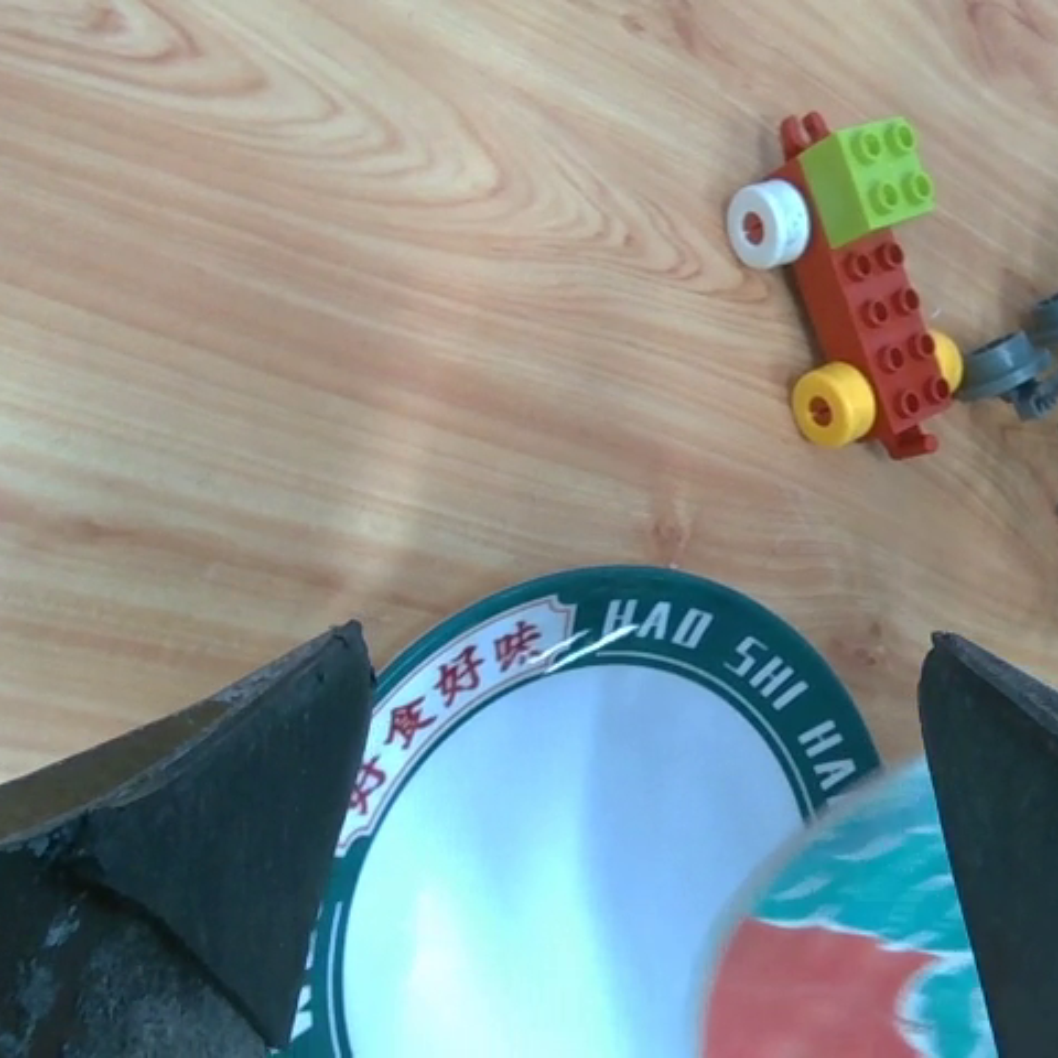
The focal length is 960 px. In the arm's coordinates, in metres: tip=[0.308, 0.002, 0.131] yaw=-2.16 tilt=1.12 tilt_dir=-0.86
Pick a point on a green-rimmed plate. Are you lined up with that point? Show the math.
Green-rimmed plate: pixel (620, 737)
Spot straight below the gripper: (443, 660)
Error right in the picture ~ 0.059 m
Error up in the picture ~ -0.020 m
Picture right, in the arm's axes = (cos(yaw), sin(yaw)) = (cos(-2.16), sin(-2.16)) = (-0.556, -0.831)
Picture up, in the arm's axes = (-sin(yaw), cos(yaw)) = (0.831, -0.556)
Move = error right * picture right + error up * picture up = 0.059 * (-0.556, -0.831) + (-0.020) * (0.831, -0.556) = (-0.049, -0.038) m
Goal = tip + move = (0.308, 0.002) + (-0.049, -0.038) = (0.259, -0.036) m
Length of the move = sqrt((-0.049)**2 + (-0.038)**2) = 0.062 m
Lined up (within 0.02 m)? 0.062 >= 0.02, so no
